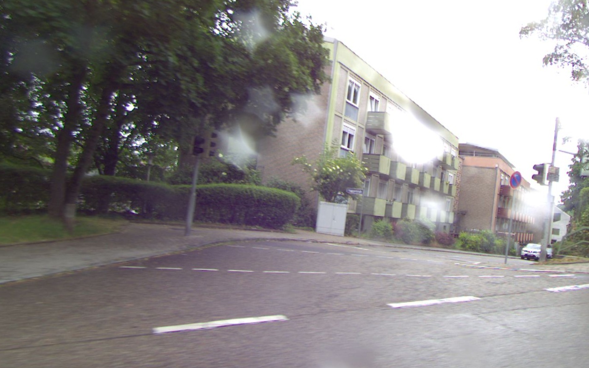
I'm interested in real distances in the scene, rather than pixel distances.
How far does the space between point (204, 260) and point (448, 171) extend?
146 ft

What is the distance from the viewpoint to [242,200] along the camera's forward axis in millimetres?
18422

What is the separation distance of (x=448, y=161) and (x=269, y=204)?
1193 inches

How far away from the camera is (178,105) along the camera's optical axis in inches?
415

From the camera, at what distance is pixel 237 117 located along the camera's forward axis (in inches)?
531

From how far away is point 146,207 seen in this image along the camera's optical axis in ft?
52.9

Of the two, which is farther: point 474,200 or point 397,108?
point 474,200

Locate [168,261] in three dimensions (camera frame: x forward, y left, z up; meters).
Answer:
(9.60, 2.52, -1.52)

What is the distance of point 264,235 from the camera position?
52.1 feet

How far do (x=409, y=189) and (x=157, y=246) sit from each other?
31.1 meters

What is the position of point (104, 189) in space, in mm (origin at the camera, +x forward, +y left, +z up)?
(14878, 5838, -170)

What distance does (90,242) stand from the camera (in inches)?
418

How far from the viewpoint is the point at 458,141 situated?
61.0 m

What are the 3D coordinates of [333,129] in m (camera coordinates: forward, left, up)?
(27.02, -2.36, 3.14)

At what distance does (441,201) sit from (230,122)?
40.1 metres

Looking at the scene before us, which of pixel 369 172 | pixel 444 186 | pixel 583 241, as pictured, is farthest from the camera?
pixel 444 186

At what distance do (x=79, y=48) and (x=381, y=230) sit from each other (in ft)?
65.8

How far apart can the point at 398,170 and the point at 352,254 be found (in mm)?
22050

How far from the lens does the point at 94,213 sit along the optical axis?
1380 centimetres

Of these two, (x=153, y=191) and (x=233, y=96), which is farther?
(x=153, y=191)

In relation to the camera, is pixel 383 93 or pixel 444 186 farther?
pixel 444 186

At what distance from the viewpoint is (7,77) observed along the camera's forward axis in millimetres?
19568

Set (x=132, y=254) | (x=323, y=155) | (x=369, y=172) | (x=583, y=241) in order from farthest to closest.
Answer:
(x=369, y=172) > (x=323, y=155) > (x=583, y=241) > (x=132, y=254)
